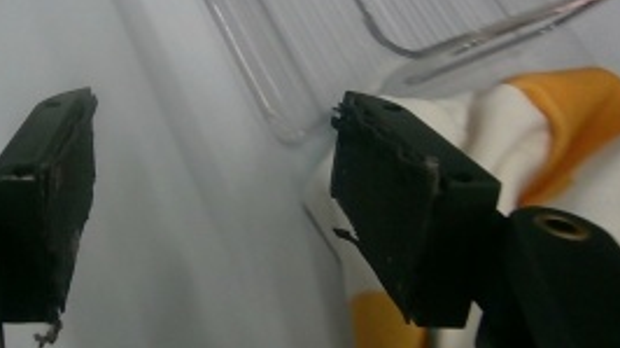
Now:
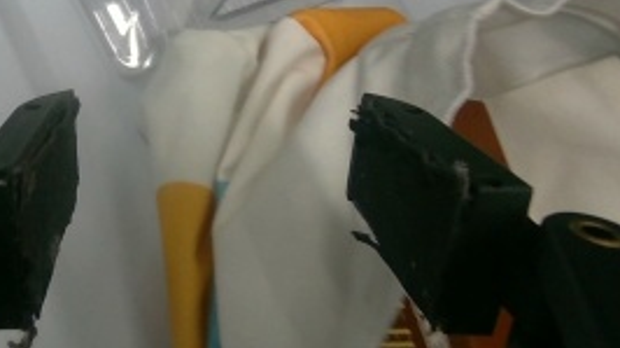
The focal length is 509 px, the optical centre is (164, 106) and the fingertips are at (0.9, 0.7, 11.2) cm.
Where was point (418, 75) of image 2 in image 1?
out of view
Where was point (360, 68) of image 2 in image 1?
out of view
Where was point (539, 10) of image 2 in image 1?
out of view
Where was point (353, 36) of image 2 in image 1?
[583, 105]
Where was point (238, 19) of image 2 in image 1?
[429, 86]
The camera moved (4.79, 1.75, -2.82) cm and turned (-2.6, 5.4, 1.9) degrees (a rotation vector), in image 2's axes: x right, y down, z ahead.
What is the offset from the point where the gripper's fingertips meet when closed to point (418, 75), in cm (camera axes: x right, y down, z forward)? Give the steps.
Same point in image 1: out of view, so can't triangulate
Estimated depth ≈ 15.0 cm
Right of the camera = (x − centre x) × depth / focal length = (418 − 164) × 15.0 / 509 = 7.5 cm
Down from the camera = (y − centre y) × depth / focal length = (75 − 106) × 15.0 / 509 = -0.9 cm
Offset = (right, down, depth) − fingertips = (7.5, -0.9, 15.0) − (0.9, 0.7, 11.2) = (6.6, -1.6, 3.8) cm
Is that point where the fingertips would close? no
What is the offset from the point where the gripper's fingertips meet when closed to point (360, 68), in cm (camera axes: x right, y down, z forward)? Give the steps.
Same point in image 1: out of view, so can't triangulate
Estimated depth ≈ 17.3 cm
Right of the camera = (x − centre x) × depth / focal length = (360 − 164) × 17.3 / 509 = 6.7 cm
Down from the camera = (y − centre y) × depth / focal length = (68 − 106) × 17.3 / 509 = -1.3 cm
Offset = (right, down, depth) − fingertips = (6.7, -1.3, 17.3) − (0.9, 0.7, 11.2) = (5.8, -2.0, 6.1) cm
Is that point where the fingertips would close? no
